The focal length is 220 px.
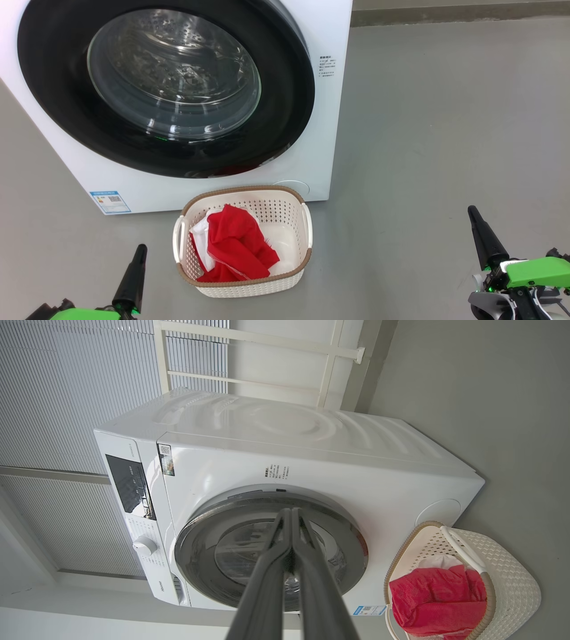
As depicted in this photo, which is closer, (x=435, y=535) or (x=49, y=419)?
(x=435, y=535)

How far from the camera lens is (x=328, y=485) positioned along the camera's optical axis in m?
0.459

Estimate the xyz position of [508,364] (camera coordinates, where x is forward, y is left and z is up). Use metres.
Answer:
(0.462, -0.510, 0.308)

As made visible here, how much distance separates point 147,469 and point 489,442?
77.3 cm

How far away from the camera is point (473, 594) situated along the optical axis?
464mm

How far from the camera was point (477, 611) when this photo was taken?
0.430 meters

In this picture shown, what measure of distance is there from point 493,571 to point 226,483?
0.518 m

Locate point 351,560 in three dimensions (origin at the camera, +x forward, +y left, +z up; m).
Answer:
(0.522, -0.163, -0.148)

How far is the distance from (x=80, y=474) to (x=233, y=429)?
1700 millimetres

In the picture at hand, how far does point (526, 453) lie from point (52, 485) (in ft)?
8.241

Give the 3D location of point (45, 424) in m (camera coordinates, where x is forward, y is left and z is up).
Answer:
(1.340, 1.547, 0.484)

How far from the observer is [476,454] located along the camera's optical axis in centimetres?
53.4

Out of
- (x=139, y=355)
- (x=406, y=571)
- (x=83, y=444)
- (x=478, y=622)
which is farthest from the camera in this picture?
(x=83, y=444)

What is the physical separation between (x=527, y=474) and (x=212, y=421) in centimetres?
69.1

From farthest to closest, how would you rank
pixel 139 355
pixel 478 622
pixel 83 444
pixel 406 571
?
pixel 83 444 > pixel 139 355 > pixel 406 571 > pixel 478 622

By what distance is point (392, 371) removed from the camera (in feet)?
3.205

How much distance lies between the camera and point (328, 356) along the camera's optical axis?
1.114m

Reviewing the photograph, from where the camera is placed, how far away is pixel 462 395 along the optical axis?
0.589 m

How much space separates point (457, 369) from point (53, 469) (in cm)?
235.4

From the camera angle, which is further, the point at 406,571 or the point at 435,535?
the point at 406,571

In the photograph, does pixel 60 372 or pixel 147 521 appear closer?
pixel 147 521

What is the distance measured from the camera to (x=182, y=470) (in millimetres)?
438

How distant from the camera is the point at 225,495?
46.6cm
